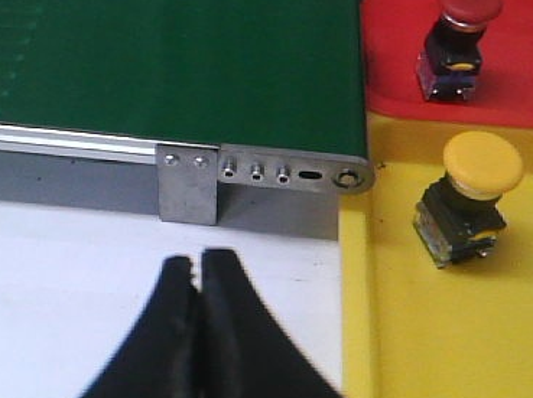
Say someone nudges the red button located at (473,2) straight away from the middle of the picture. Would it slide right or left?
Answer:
right
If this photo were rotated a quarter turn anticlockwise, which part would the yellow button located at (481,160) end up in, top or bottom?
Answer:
top
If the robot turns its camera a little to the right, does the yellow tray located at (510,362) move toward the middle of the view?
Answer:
yes
